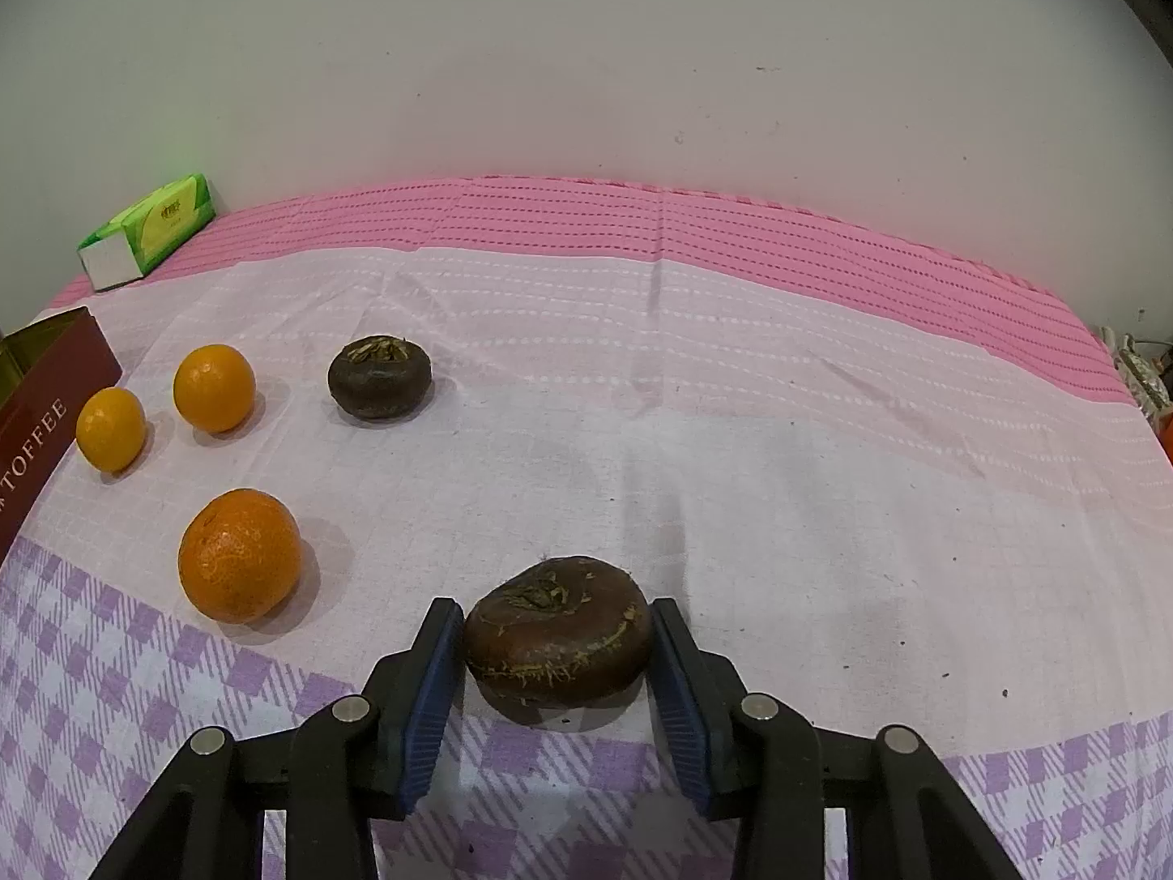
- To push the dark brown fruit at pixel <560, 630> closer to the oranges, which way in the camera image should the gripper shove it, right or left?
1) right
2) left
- 2
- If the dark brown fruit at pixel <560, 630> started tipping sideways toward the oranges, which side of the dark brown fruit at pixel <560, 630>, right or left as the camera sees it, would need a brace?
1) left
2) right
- 1
